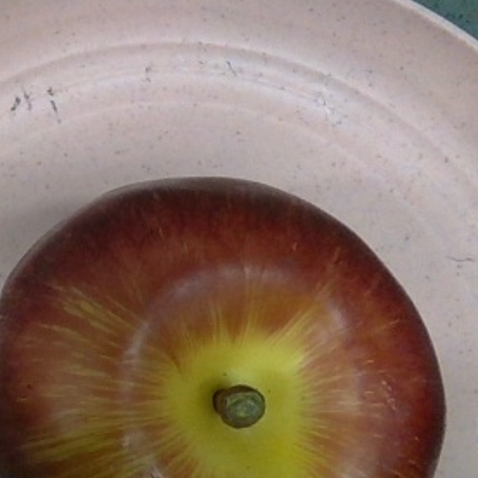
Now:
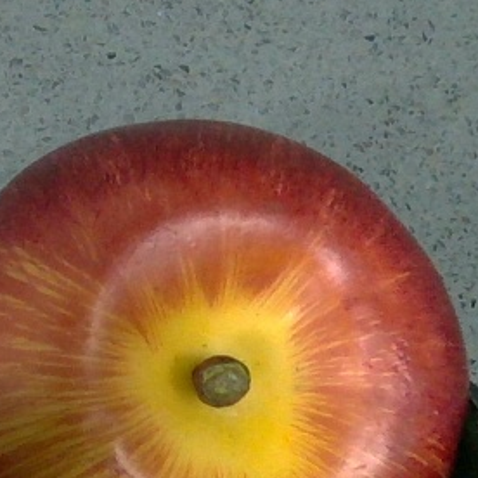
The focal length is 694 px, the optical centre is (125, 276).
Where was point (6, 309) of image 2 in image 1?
moved
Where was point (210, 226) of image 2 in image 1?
moved
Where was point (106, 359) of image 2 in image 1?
moved
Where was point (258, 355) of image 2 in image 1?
moved
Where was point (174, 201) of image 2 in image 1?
moved
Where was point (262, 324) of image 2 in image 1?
moved
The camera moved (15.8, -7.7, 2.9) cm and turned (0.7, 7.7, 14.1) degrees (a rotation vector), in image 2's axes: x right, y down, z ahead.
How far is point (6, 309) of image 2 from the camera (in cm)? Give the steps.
Same point in image 1: it moved, so can't triangulate
Depth by eye: about 8.4 cm
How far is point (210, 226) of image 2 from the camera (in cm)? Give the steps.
Same point in image 1: it moved, so can't triangulate
Depth by eye: about 8.5 cm
